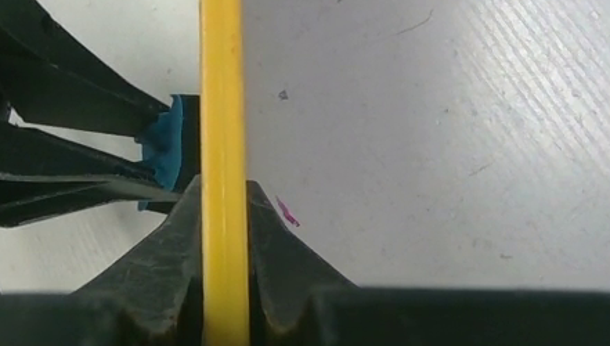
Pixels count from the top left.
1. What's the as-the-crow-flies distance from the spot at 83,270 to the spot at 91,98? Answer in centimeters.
15 centimetres
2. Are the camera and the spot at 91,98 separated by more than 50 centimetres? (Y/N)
N
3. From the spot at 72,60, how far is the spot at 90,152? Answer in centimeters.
3 centimetres
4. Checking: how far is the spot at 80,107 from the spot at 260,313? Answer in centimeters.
18 centimetres
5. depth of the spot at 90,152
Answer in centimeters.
21 centimetres
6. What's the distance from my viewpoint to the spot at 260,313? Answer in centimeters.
8 centimetres
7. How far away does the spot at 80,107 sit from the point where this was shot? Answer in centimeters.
23 centimetres
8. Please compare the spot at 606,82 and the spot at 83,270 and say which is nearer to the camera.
the spot at 606,82
